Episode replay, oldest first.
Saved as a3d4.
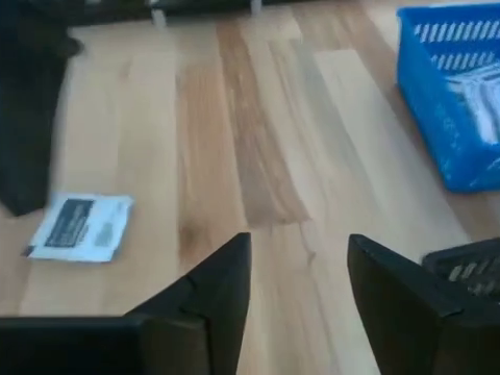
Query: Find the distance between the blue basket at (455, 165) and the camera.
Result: It's roughly 7.9 in from the lens.
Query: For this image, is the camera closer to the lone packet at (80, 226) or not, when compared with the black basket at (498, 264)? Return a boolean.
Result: False
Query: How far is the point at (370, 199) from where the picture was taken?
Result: I'd say 8.6 in.
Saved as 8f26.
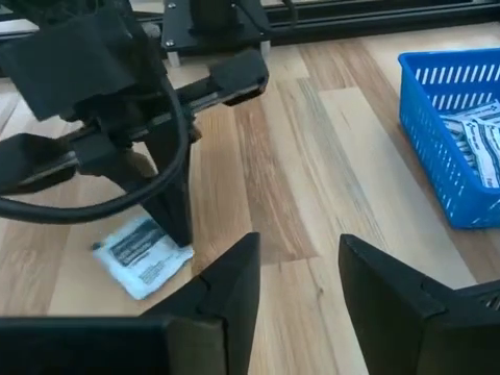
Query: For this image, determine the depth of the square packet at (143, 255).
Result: About 9.0 in from the camera.
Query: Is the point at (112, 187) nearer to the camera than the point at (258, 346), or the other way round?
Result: The point at (258, 346) is closest.
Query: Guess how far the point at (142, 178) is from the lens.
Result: The point at (142, 178) sits about 8.3 in away.
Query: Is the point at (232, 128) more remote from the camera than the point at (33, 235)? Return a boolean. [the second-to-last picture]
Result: True
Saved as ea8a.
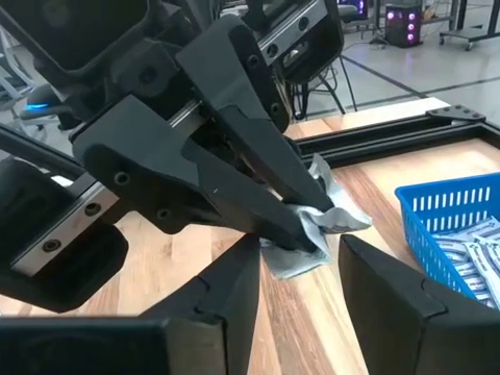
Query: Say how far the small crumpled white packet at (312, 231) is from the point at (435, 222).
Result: Just about 11.0 in.
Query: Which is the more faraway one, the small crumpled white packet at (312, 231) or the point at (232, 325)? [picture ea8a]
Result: I think the small crumpled white packet at (312, 231).
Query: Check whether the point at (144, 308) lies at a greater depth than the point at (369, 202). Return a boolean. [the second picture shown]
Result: False
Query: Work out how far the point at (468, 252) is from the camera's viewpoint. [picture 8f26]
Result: Around 8.3 in.
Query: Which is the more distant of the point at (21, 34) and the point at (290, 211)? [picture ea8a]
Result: It's the point at (21, 34).
